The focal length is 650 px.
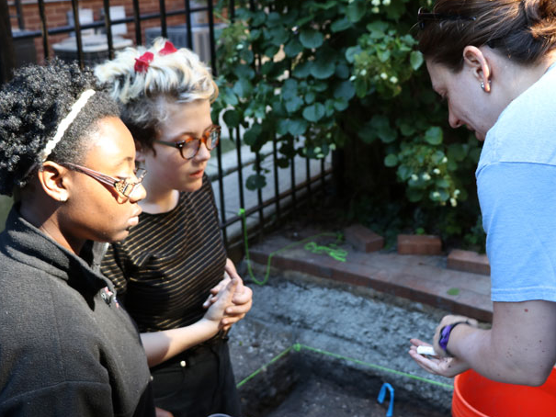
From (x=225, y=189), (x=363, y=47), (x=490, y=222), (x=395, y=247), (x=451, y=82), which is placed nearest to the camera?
(x=490, y=222)

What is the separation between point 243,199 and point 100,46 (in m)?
3.16

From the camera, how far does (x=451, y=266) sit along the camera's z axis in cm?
375

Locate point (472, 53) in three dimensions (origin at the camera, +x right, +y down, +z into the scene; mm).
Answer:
(437, -347, 1462)

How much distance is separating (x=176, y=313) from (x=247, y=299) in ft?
0.77

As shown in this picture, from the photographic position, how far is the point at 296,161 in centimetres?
508

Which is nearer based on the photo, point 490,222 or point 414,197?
point 490,222

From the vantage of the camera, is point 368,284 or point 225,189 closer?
point 368,284

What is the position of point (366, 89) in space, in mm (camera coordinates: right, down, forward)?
(460, -620, 3406)

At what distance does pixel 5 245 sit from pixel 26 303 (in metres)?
0.15

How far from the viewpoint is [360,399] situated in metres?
3.37

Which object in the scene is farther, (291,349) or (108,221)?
(291,349)

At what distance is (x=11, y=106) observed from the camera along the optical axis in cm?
135

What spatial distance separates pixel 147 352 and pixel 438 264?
2.31 m

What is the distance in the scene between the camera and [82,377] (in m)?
1.26

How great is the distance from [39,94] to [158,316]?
3.02 ft

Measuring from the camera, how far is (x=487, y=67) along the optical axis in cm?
146

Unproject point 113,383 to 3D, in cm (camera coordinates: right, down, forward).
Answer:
(-35, 37, 140)

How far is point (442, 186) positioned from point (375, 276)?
2.07 feet

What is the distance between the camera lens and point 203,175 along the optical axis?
7.37 feet

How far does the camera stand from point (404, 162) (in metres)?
3.60

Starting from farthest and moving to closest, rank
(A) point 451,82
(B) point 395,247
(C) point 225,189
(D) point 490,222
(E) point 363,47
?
(C) point 225,189 → (B) point 395,247 → (E) point 363,47 → (A) point 451,82 → (D) point 490,222

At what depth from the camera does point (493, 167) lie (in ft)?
4.26
